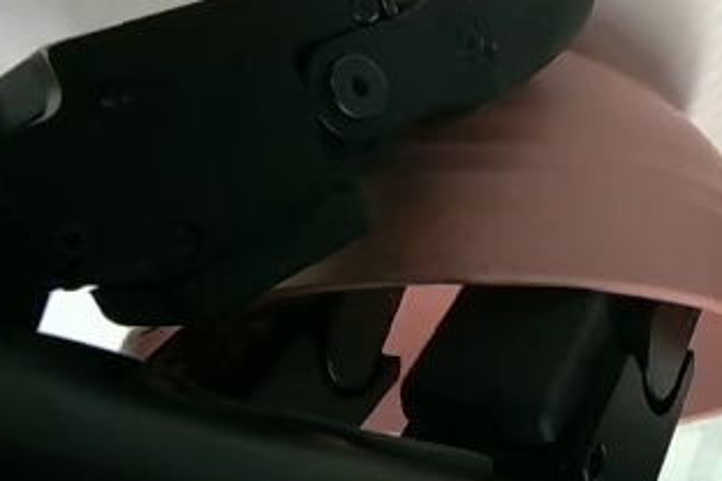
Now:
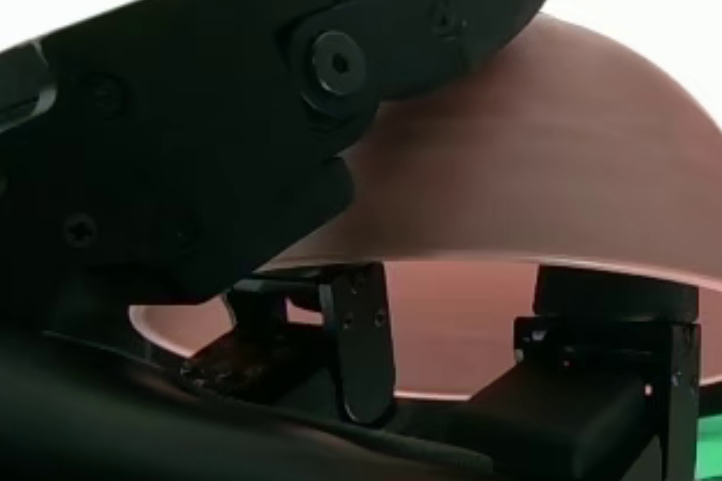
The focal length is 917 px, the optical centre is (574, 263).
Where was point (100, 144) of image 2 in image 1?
on the gripper
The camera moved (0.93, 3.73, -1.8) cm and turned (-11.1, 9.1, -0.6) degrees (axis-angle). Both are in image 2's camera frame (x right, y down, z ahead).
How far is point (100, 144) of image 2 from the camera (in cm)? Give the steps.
Same point in image 1: it moves with the camera, so can't triangulate
Estimated depth: about 7.6 cm
